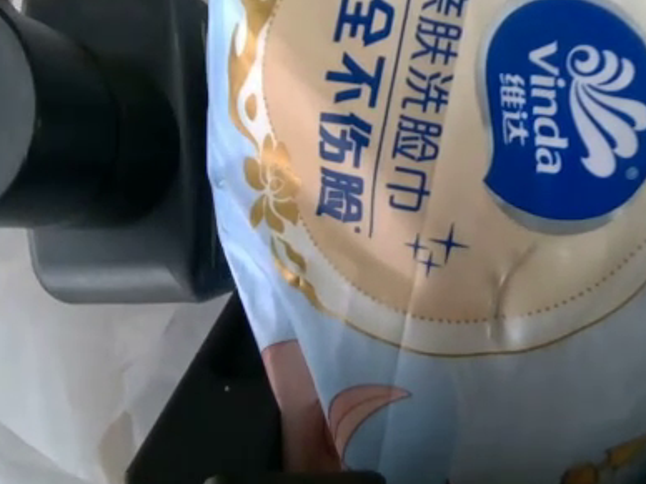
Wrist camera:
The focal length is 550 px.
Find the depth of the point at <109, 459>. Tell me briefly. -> 20.0 cm, roughly.
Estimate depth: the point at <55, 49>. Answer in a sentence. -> It's about 8.9 cm away.
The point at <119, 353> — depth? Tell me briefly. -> Close to 20.7 cm.
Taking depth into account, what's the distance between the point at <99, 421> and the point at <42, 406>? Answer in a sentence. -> My estimate is 2.0 cm.
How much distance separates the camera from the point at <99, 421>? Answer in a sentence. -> The depth is 20.4 cm.
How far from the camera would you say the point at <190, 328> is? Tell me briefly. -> 20.3 cm or so.
